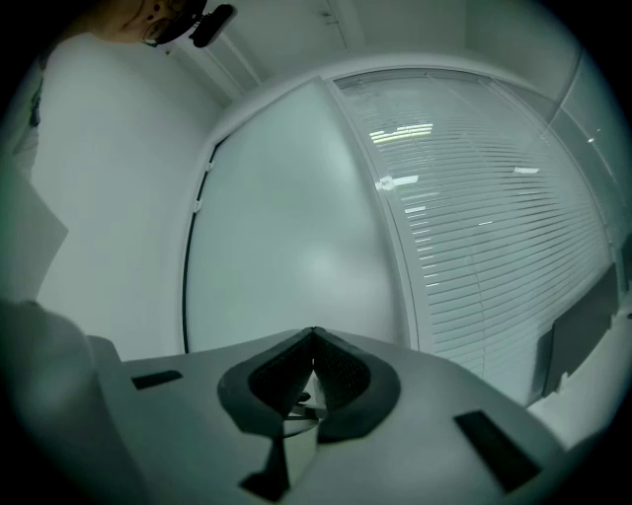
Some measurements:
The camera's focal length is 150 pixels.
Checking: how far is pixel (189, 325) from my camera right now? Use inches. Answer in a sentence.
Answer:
Seen from the camera, pixel (189, 325) lies at a depth of 21.7 in.
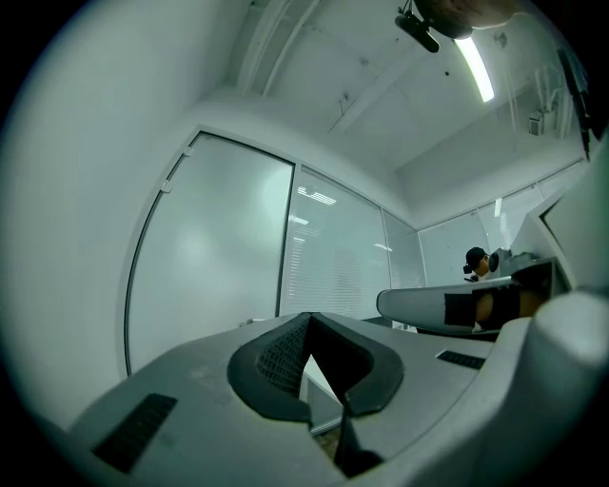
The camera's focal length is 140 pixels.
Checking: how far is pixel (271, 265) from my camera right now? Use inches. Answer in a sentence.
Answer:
Seen from the camera, pixel (271, 265) lies at a depth of 36.6 in.
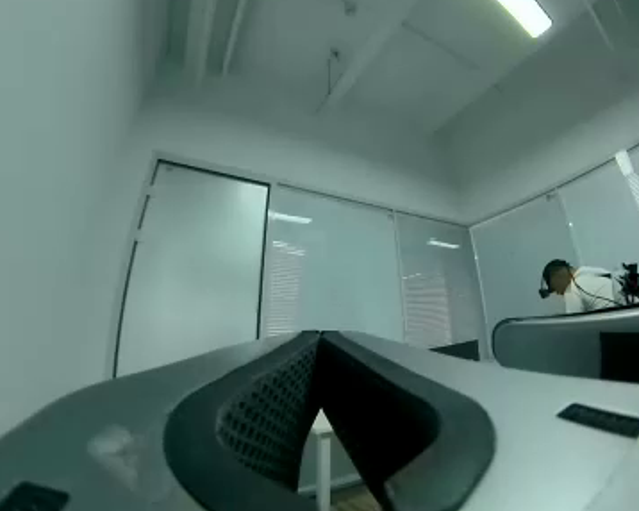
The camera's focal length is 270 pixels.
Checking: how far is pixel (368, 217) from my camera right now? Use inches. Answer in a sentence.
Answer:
Seen from the camera, pixel (368, 217) lies at a depth of 99.6 in.
